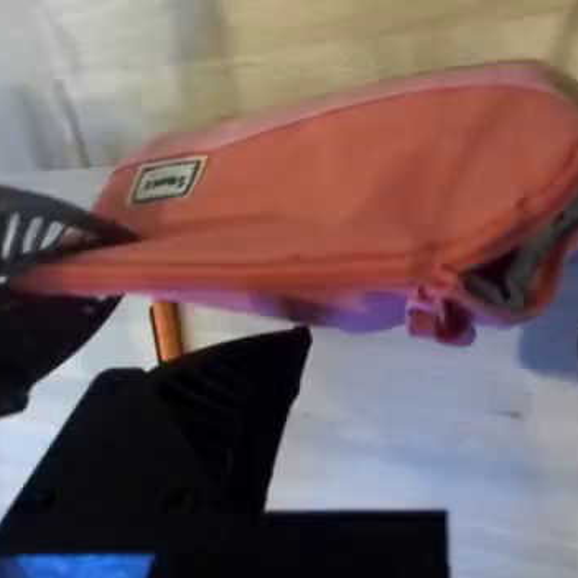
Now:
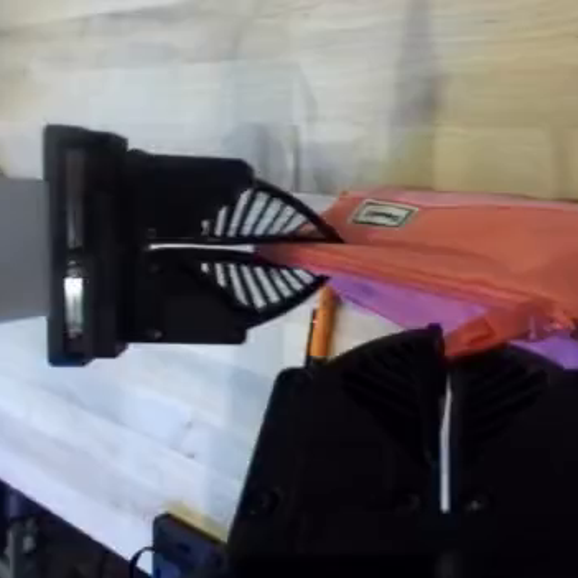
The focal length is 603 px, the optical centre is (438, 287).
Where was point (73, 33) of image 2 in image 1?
out of view
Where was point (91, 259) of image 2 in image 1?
out of view
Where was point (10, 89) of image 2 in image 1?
out of view
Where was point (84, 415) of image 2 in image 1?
out of view
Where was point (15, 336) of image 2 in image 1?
out of view
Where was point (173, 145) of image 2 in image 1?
out of view
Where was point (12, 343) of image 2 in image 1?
out of view
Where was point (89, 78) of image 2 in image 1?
out of view
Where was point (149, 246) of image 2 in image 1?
out of view
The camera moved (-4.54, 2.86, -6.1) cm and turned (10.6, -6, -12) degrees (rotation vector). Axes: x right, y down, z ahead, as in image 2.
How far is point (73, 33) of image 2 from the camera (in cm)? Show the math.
Match in image 1: out of view, so can't triangulate
Depth by eye ≈ 54.5 cm
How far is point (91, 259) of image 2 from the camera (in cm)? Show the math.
Match in image 1: out of view, so can't triangulate
Depth by eye ≈ 25.3 cm
